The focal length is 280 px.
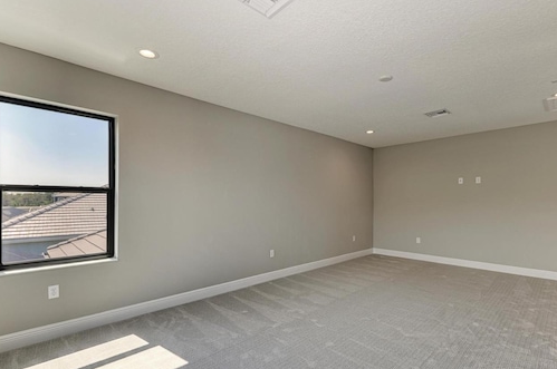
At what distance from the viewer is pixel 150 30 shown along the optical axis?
2.35 metres

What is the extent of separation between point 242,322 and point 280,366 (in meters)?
0.88

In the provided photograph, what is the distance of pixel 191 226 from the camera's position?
3.65 metres

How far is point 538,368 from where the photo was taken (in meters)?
1.91

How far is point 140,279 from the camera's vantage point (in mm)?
3221

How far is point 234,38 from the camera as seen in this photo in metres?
2.41

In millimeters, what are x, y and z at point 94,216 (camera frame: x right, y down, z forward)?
(-1920, 357, 3109)

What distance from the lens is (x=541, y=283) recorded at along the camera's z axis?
394 centimetres

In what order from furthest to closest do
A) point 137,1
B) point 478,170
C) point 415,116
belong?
point 478,170, point 415,116, point 137,1

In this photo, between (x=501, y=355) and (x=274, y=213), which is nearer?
(x=501, y=355)

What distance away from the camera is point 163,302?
3.34 meters

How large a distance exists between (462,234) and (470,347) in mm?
3601

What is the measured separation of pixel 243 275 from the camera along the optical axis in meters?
4.12

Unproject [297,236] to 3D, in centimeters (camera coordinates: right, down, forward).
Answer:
(37, 95, 492)

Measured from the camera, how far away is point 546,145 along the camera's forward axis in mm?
4384

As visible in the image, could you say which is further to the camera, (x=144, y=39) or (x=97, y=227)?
(x=97, y=227)

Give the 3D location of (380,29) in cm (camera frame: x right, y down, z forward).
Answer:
(80, -119, 217)

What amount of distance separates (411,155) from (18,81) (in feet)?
20.5

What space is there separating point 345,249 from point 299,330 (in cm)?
341

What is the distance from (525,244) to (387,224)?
256cm

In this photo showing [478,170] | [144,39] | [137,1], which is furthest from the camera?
[478,170]

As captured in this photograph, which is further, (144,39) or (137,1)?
(144,39)

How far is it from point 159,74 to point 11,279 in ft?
7.57
